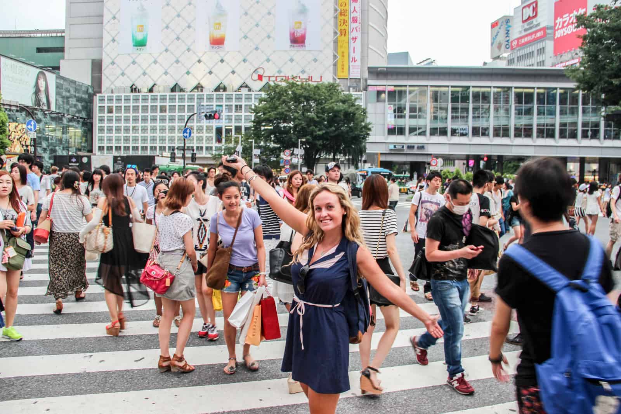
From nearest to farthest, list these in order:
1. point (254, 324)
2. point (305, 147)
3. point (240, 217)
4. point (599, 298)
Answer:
point (599, 298)
point (254, 324)
point (240, 217)
point (305, 147)

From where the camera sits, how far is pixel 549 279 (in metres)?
2.01

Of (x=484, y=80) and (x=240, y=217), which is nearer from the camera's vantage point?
(x=240, y=217)

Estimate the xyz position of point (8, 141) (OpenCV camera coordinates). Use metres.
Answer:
(-26.05, -5.69, 43.06)

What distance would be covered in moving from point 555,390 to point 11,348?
530cm

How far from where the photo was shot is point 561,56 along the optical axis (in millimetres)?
77875

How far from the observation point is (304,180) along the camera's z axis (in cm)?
812

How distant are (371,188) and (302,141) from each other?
33474mm

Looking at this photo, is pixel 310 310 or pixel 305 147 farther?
pixel 305 147

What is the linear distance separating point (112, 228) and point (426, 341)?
3.73 metres

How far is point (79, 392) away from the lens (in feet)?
13.7

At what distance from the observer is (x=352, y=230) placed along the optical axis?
9.50 ft

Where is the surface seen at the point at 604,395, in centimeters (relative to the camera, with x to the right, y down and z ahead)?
(107, 68, 181)

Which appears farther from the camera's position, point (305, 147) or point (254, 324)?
point (305, 147)

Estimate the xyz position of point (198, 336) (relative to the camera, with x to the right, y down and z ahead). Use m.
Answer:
(-1.29, 1.49, 5.74)

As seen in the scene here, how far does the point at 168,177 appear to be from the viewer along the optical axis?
51.2ft

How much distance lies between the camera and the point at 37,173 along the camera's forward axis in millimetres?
11664

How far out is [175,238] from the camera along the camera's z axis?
4797 mm

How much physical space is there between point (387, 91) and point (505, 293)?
56.1 metres

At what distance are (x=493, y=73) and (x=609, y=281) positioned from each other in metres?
58.0

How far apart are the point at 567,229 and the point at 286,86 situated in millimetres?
38605

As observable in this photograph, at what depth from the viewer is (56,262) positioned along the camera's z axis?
21.4 feet

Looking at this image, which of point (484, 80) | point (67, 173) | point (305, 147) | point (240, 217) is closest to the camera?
point (240, 217)
